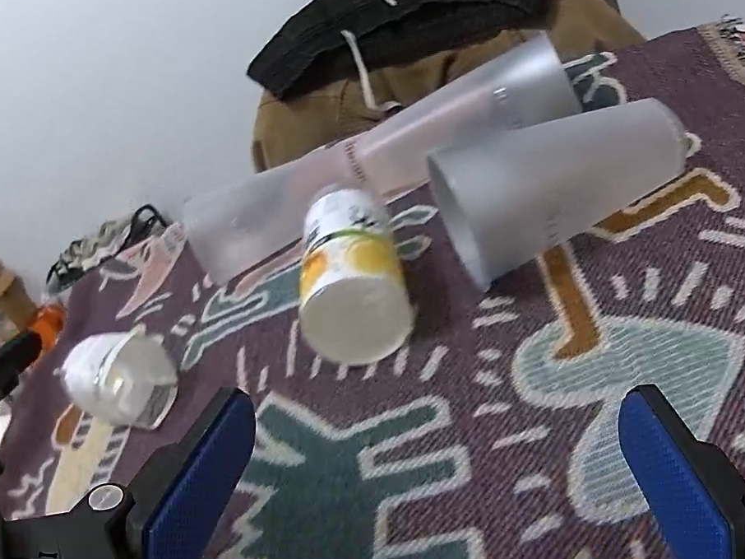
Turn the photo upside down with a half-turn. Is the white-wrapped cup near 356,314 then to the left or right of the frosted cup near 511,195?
right
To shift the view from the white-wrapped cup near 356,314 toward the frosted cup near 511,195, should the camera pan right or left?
right
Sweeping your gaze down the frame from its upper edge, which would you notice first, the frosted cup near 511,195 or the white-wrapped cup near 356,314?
the frosted cup
